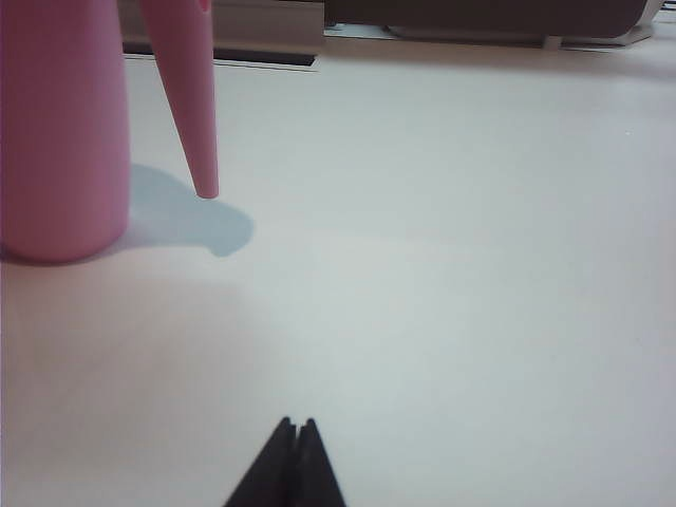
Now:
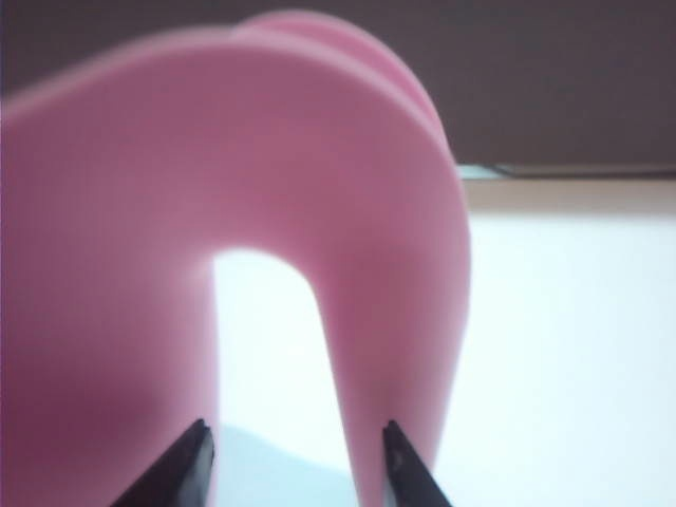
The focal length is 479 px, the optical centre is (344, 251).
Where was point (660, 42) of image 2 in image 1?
out of view
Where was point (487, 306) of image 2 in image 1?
[347, 111]
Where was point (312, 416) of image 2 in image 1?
hidden
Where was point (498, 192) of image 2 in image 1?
[388, 47]
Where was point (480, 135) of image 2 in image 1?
out of view
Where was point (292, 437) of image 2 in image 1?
hidden
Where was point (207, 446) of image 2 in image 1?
on the gripper
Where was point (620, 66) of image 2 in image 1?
out of view
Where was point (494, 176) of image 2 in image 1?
[390, 37]
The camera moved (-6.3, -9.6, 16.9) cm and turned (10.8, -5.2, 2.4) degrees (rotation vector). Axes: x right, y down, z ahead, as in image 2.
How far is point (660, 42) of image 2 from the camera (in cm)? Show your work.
In image 1: out of view, so can't triangulate
Depth ≈ 49.4 cm
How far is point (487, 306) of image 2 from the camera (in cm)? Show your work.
In image 1: (347, 111)
Lens distortion: small
Without the rotation = (347, 111) rotated by (-10.8, 5.2, -2.4) degrees = (386, 204)
Parallax in y = 204 − 306 = -102 px
Pixels from centre = 204 − 251 = -47 px
Depth = (focal length × move down − pixels from centre × move ahead) / parallax = (479 × (-9.6) − (-47) × 16.9) / (-102) = (-4598.4 − (-794.3)) / (-102) = -3804.1 / (-102) = 37.3 cm
